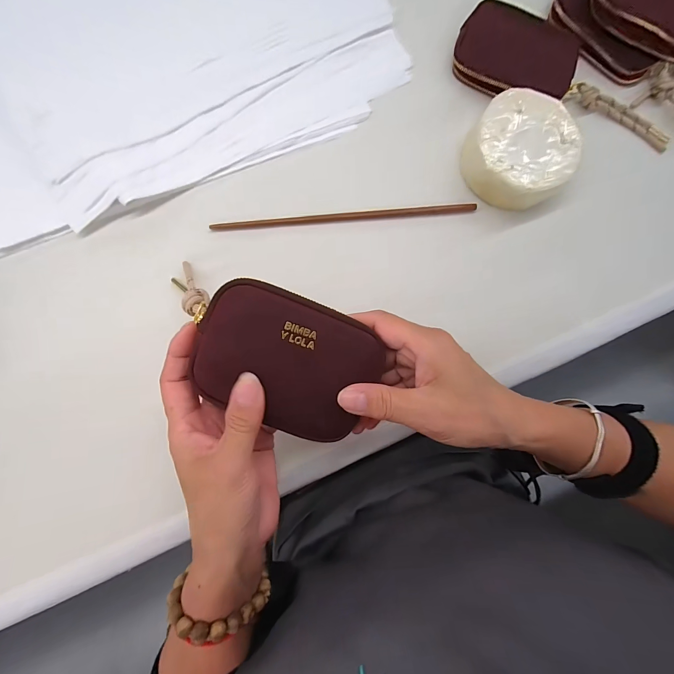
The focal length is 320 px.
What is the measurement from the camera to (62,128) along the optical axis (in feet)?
0.898

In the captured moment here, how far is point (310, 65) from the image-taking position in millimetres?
304

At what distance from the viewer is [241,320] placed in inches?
7.66

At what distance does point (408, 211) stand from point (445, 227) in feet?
0.129

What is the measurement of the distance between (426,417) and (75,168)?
1.124ft

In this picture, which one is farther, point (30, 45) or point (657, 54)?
point (657, 54)

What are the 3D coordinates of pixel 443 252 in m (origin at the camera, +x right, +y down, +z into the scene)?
(0.105, -0.083, 0.319)

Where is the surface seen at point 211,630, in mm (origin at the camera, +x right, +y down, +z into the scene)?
(-75, 174, 192)

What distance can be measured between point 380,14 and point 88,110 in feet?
0.929

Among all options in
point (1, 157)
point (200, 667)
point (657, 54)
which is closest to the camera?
point (200, 667)

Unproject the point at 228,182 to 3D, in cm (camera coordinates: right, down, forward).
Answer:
(-9.7, -13.9, 29.2)

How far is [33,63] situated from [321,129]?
0.818 ft

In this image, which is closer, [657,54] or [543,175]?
[543,175]

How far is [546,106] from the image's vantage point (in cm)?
28.7

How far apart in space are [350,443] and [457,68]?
0.371 meters

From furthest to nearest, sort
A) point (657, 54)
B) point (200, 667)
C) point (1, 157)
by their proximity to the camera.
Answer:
point (657, 54), point (1, 157), point (200, 667)

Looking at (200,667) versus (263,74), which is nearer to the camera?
(200,667)

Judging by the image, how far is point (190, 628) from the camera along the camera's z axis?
19.1 centimetres

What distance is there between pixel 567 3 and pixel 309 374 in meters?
0.445

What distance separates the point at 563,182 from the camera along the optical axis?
0.915ft

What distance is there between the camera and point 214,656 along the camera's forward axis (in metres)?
0.201

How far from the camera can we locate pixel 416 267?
1.071ft

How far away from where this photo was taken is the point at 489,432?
0.634ft
